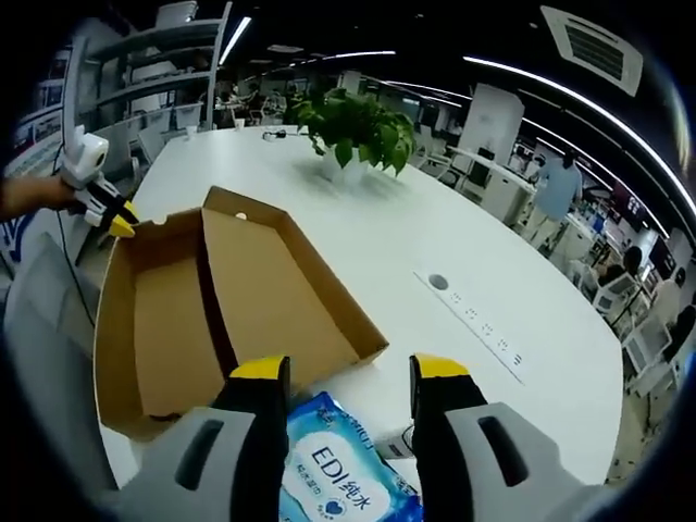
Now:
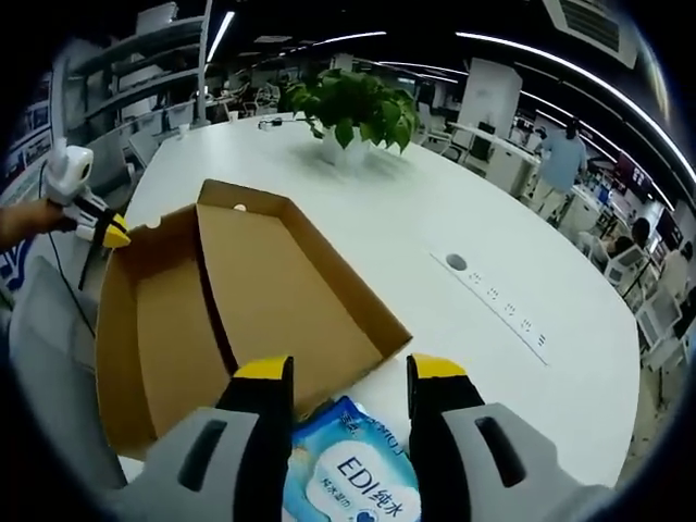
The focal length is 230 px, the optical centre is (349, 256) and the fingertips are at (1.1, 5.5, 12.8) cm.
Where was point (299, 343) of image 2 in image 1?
[286, 339]
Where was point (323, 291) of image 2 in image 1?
[311, 298]
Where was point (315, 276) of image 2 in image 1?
[305, 285]
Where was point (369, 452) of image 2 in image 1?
[341, 444]
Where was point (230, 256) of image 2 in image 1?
[230, 258]
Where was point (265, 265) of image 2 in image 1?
[261, 271]
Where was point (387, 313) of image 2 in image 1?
[368, 322]
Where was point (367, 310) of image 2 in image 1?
[349, 318]
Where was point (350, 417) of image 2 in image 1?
[327, 410]
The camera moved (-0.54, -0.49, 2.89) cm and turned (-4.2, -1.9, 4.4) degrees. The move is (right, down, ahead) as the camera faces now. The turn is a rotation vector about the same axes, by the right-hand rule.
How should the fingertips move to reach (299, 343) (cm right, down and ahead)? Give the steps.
Same point in image 1: (286, 339)
Lens distortion: too large to triangulate
Depth by eye ≈ 18.6 cm
Right of the camera ≈ -4.3 cm
Down from the camera ≈ 7.5 cm
Offset = (right, down, depth) - fingertips = (-4.3, 7.5, 18.6) - (1.1, 5.5, 12.8) = (-5.4, 2.0, 5.8) cm
Would the fingertips close on that exact spot? no
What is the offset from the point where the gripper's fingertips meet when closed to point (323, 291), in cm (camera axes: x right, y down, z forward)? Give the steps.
Same point in image 1: (311, 298)
Lens distortion: small
Without the rotation = (311, 298) rotated by (4.2, 1.9, -4.4) degrees = (322, 283)
Shift in y = 283 - 291 = -8 px, too small to triangulate
Depth by eye ≈ 27.6 cm
Right of the camera = (x - centre x) × depth / focal length = (323 - 349) × 27.6 / 230 = -3.1 cm
Down from the camera = (y - centre y) × depth / focal length = (291 - 256) × 27.6 / 230 = 4.2 cm
Offset = (right, down, depth) - fingertips = (-3.1, 4.2, 27.6) - (1.1, 5.5, 12.8) = (-4.2, -1.3, 14.8) cm
Would the fingertips close on that exact spot? no
